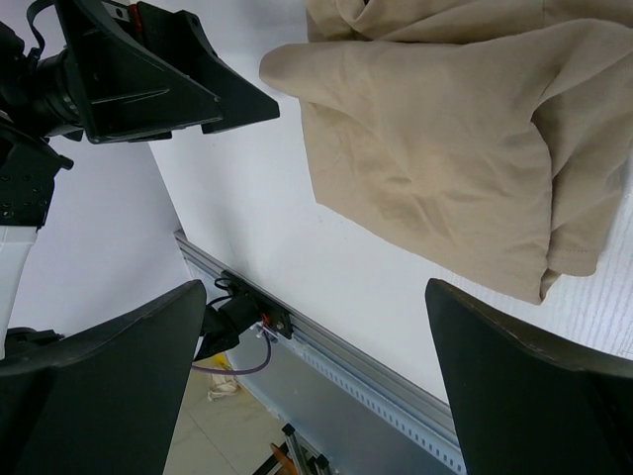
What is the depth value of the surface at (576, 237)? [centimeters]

24 centimeters

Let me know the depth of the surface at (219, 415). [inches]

119 inches

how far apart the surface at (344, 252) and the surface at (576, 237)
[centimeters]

25 centimeters

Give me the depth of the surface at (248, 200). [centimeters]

56 centimeters

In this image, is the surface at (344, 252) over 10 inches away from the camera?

yes

